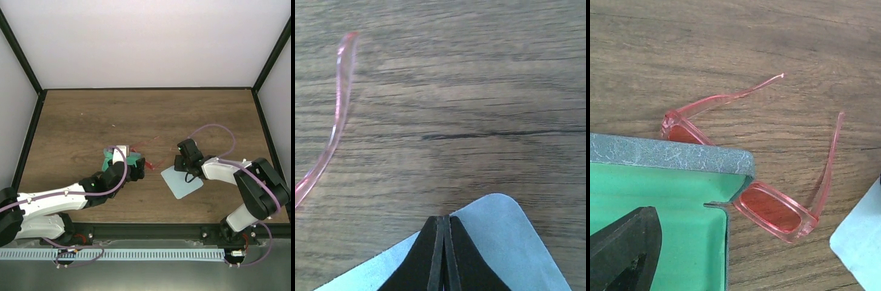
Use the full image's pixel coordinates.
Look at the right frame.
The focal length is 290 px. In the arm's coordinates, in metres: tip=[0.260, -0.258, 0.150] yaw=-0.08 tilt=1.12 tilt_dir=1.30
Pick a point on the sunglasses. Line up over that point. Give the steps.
Sunglasses: pixel (767, 209)
Spot straight below the gripper: (705, 280)
Offset right in the picture ~ 0.046 m
Offset up in the picture ~ 0.056 m
Picture right, in the arm's axes = (cos(yaw), sin(yaw)) = (cos(-0.08), sin(-0.08)) = (0.997, -0.080)
Picture up, in the arm's axes = (-sin(yaw), cos(yaw)) = (0.080, 0.997)
Move = offset right * picture right + offset up * picture up = 0.046 * (0.997, -0.080) + 0.056 * (0.080, 0.997) = (0.050, 0.052) m
Target = tip + move = (0.260, -0.258) + (0.050, 0.052) = (0.310, -0.206) m
Distance to move = sqrt(0.050**2 + 0.052**2) = 0.072 m
Lined up to begin with (within 0.02 m)? 0.072 >= 0.02, so no
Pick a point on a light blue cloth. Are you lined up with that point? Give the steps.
Light blue cloth: pixel (867, 241)
Spot straight below the gripper: (705, 280)
Offset right in the picture ~ 0.144 m
Offset up in the picture ~ 0.038 m
Picture right, in the arm's axes = (cos(yaw), sin(yaw)) = (cos(-0.08), sin(-0.08)) = (0.997, -0.080)
Picture up, in the arm's axes = (-sin(yaw), cos(yaw)) = (0.080, 0.997)
Move = offset right * picture right + offset up * picture up = 0.144 * (0.997, -0.080) + 0.038 * (0.080, 0.997) = (0.147, 0.026) m
Target = tip + move = (0.260, -0.258) + (0.147, 0.026) = (0.407, -0.232) m
Distance to move = sqrt(0.147**2 + 0.026**2) = 0.149 m
Lined up (within 0.02 m)? 0.149 >= 0.02, so no
